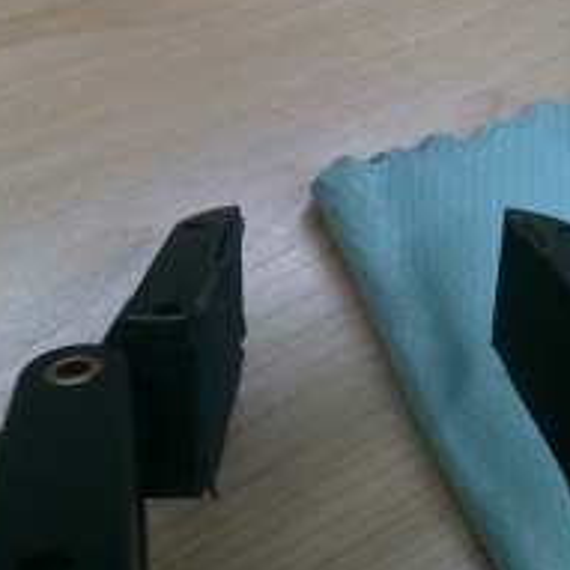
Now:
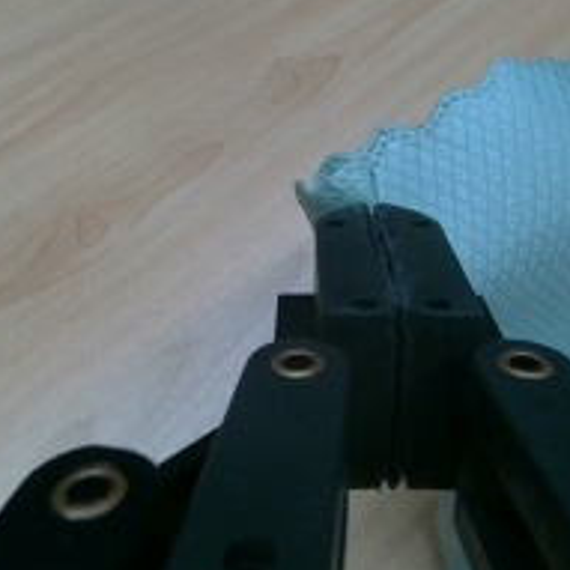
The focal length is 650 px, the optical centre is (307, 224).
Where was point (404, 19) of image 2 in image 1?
out of view
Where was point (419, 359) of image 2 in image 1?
on the gripper
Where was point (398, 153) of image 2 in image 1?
moved
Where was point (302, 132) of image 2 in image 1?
out of view
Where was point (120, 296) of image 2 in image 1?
[227, 74]
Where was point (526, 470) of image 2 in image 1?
on the gripper
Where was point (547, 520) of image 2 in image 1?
on the gripper
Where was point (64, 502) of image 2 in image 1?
on the gripper
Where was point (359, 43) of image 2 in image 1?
out of view
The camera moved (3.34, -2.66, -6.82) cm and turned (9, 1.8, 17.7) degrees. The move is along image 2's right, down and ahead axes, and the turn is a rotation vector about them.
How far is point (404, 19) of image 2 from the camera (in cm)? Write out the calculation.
In image 1: out of view, so can't triangulate
Depth ≈ 29.2 cm
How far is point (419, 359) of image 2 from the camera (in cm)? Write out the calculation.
In image 1: it moves with the camera, so can't triangulate
Depth ≈ 7.5 cm
